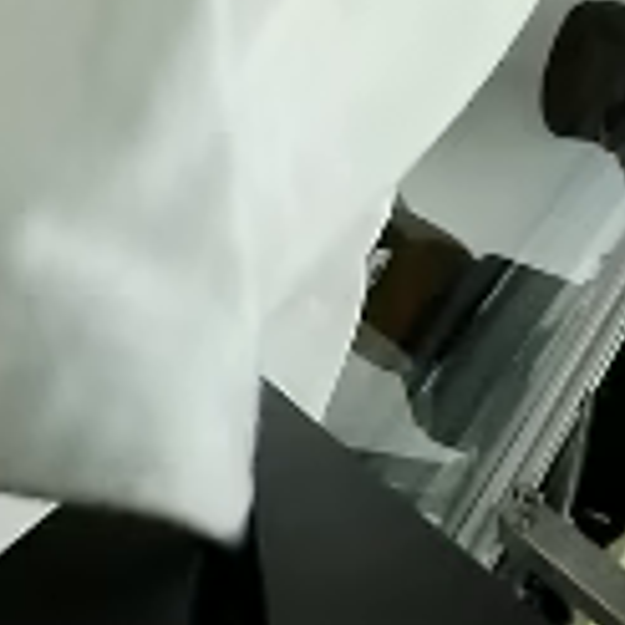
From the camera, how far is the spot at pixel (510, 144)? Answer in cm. 50.7
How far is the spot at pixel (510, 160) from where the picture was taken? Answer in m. 0.515
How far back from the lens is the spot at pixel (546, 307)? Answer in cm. 65.6
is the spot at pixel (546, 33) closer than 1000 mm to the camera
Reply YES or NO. YES.
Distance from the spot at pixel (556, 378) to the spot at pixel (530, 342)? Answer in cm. 8.2
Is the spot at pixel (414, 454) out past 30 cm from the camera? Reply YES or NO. YES.
